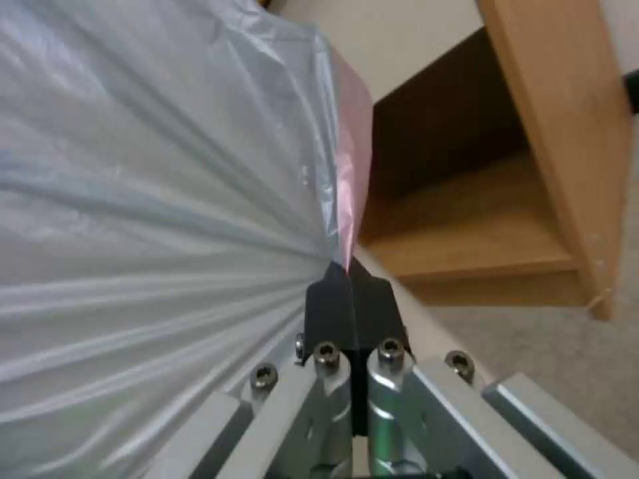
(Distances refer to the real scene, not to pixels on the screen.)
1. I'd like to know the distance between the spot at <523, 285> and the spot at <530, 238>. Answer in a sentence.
Measured point to point, the spot at <523, 285> and the spot at <530, 238> are 0.048 m apart.
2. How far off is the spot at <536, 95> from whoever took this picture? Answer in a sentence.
Judging by eye, the spot at <536, 95> is 0.305 m from the camera.
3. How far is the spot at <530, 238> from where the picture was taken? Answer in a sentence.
The estimated depth of the spot at <530, 238> from the camera is 0.406 m.
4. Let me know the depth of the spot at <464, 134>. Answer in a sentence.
In this image, the depth of the spot at <464, 134> is roughly 0.680 m.
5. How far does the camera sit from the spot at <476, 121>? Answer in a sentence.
The picture puts the spot at <476, 121> at a depth of 0.651 m.
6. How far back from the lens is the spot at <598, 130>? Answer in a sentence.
Relative to the camera, the spot at <598, 130> sits at a depth of 0.409 m.
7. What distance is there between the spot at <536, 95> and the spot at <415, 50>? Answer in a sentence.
The 3D distance between the spot at <536, 95> and the spot at <415, 50> comes to 0.119 m.
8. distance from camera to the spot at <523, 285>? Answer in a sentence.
The depth of the spot at <523, 285> is 0.420 m.
